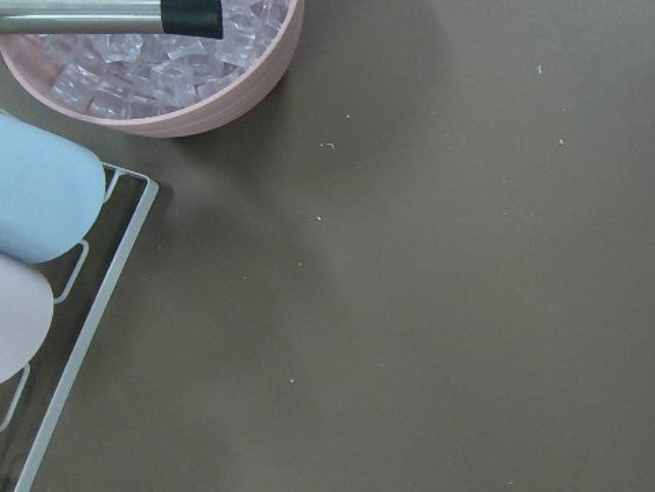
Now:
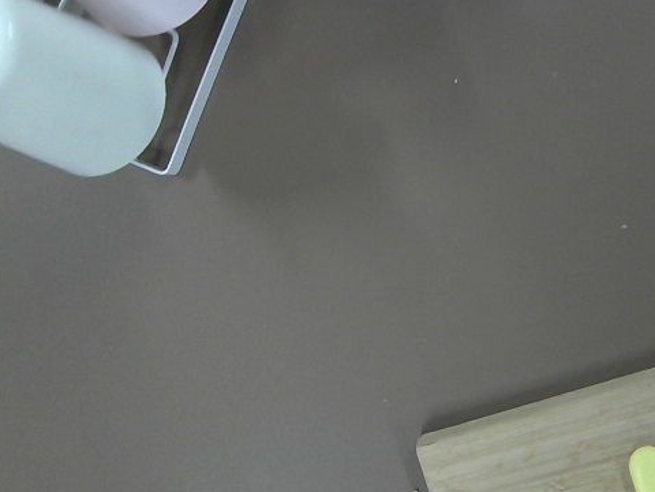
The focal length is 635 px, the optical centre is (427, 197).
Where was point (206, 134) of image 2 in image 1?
[54, 459]
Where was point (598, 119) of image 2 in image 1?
[428, 406]
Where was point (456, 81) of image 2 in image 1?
[294, 382]
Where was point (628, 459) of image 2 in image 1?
out of view
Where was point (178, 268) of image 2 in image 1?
out of view
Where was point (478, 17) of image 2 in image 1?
[311, 319]
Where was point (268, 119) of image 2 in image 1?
[115, 437]
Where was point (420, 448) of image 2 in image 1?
out of view
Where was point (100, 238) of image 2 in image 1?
out of view
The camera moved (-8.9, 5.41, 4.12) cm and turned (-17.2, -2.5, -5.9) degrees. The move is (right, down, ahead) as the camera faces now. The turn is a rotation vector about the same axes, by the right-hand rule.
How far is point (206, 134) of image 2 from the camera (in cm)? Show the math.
In image 1: (54, 459)
Lens distortion: small
With the camera's turn undone = (54, 459) rotated by (17.2, 2.5, 5.9) degrees = (99, 218)
Parallax in x = 99 - 206 = -107 px
Pixels from centre = 99 - 427 = -328 px
Depth = (focal length · move right - pixels from centre · move ahead) / parallax = (635 · (-8.9) - (-328) · 4.12) / (-107) = (-5651.5 - (-1351.36)) / (-107) = -4300.14 / (-107) = 40.2 cm
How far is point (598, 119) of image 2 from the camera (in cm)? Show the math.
In image 1: (428, 406)
Lens distortion: small
With the camera's turn undone = (428, 406) rotated by (17.2, 2.5, 5.9) degrees = (444, 209)
Parallax in x = 444 - 598 = -154 px
Pixels from centre = 444 - 427 = 17 px
Depth = (focal length · move right - pixels from centre · move ahead) / parallax = (635 · (-8.9) - 17 · 4.12) / (-154) = (-5651.5 - 70.04) / (-154) = -5721.54 / (-154) = 37.2 cm
